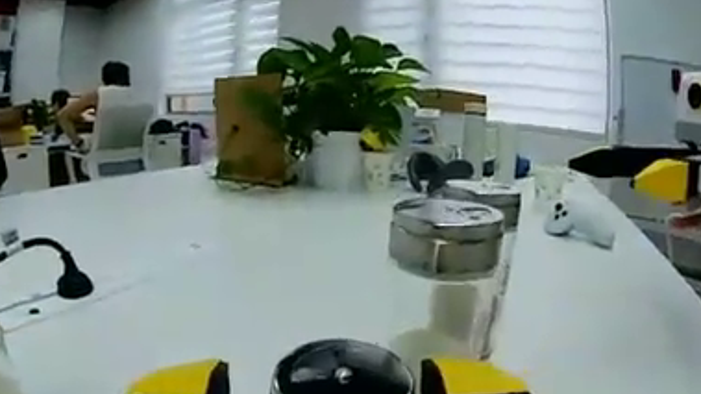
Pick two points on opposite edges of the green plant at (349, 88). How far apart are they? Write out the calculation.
Actual size: about 35.3 cm
Edge pixels: (250, 100), (417, 80)
Size in pixels = sqrt((417 - 250)^2 + (100 - 80)^2) = 168 px
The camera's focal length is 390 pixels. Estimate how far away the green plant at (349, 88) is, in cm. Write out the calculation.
Depth = focal length * actual size / size in pixels = 390 * 35.3 / 168 = 81.9 cm
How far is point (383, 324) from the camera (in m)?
0.303
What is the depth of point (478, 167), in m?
1.020
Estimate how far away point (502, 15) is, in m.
2.055
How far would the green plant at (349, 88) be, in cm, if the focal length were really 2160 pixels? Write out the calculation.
Depth = focal length * actual size / size in pixels = 2160 * 35.3 / 168 = 453.9 cm
